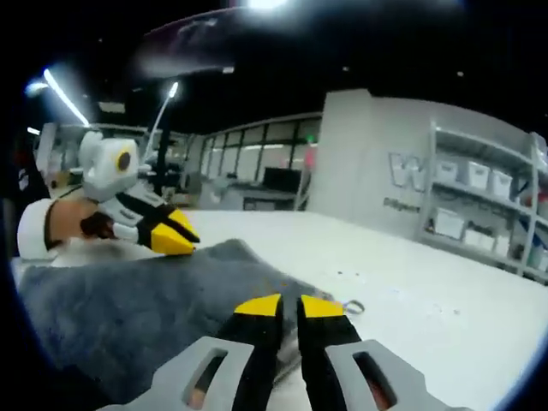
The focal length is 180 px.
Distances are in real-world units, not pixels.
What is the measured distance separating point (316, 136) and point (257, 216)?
3166 mm

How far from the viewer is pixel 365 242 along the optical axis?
530 millimetres

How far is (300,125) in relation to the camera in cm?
354.5

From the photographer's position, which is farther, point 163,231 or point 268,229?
point 268,229

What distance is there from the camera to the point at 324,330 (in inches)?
2.58

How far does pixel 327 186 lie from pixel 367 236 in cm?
201.6

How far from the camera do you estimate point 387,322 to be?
6.41 inches

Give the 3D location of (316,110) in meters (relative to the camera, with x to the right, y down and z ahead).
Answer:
(0.636, -2.118, 3.263)

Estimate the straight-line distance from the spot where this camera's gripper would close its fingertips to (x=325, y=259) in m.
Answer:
0.235

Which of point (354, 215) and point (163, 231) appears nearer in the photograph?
point (163, 231)

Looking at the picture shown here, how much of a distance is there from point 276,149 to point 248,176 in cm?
106.6

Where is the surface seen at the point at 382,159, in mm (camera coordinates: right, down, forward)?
(1347, -744, 2194)

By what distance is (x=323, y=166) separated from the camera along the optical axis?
2565 millimetres

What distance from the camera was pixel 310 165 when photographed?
102.69 inches

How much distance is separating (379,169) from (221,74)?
7.824 ft

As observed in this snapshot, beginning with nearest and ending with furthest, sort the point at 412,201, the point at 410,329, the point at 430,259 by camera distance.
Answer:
the point at 410,329, the point at 430,259, the point at 412,201

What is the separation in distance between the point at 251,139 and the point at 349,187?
3166 mm

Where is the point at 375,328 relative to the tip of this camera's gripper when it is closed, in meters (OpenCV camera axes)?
(0.089, 0.073, 0.026)

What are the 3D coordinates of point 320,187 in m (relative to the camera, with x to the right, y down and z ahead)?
(0.515, -0.380, 2.598)

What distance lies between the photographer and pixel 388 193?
2.168 m

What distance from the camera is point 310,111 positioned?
3.369 metres

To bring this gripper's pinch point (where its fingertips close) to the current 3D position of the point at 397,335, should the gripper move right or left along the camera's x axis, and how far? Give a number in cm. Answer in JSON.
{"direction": "right", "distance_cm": 11.3}

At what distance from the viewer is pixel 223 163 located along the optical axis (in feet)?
16.967

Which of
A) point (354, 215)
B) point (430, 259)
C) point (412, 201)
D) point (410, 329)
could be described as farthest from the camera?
point (354, 215)

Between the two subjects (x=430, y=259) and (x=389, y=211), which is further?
(x=389, y=211)

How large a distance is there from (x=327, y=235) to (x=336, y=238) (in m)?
0.036

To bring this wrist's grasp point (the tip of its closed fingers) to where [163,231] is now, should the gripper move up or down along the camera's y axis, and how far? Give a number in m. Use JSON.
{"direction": "up", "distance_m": 0.037}
